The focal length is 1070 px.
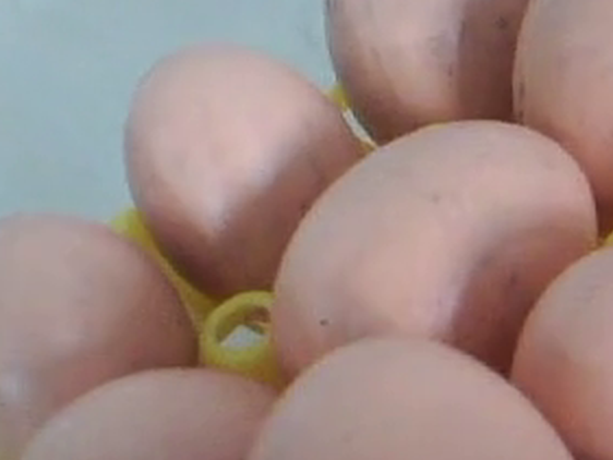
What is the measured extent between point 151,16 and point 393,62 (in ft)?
0.59

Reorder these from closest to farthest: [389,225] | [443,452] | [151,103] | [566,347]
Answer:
[443,452] < [566,347] < [389,225] < [151,103]

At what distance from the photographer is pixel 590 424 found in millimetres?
122

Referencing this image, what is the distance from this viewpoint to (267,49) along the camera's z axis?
334mm

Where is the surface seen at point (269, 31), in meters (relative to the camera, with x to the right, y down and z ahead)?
(-0.011, -0.061, 0.340)

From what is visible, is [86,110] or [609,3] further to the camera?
[86,110]

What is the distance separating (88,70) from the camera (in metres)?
0.36

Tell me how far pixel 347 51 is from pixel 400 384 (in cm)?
11.7

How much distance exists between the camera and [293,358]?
16.1 centimetres

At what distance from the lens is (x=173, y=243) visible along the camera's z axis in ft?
0.64

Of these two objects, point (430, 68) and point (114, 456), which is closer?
point (114, 456)

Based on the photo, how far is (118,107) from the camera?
0.34 m

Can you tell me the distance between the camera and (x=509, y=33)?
0.21 meters

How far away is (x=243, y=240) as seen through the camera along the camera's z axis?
18.9 cm

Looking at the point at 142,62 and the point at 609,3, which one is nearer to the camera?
the point at 609,3

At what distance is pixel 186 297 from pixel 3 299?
0.108 ft

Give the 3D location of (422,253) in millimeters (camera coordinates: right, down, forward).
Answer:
(16, 3, 150)

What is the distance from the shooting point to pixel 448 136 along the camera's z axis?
0.17 meters

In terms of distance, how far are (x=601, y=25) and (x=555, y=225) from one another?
37mm

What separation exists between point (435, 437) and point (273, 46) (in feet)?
0.80

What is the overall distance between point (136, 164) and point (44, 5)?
219 mm

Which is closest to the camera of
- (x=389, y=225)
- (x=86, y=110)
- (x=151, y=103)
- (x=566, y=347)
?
(x=566, y=347)

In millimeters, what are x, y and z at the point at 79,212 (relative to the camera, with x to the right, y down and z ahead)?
(-61, -4, 305)
